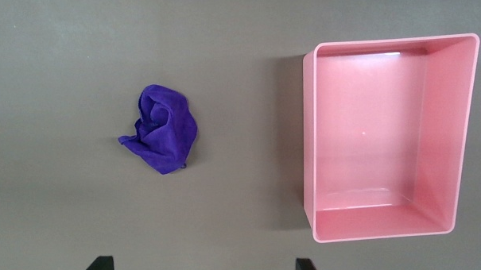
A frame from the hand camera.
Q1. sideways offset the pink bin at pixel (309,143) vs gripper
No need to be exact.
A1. Right: 15 centimeters

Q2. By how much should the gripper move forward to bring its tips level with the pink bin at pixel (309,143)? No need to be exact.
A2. 36 centimeters

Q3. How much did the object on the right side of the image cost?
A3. Its price cannot be determined from the photo.

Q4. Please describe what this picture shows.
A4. The picture shows a crumpled purple cloth and an empty pink rectangular bin resting on a plain grey surface, viewed from above.

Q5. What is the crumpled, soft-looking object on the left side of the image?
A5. A purple cloth.

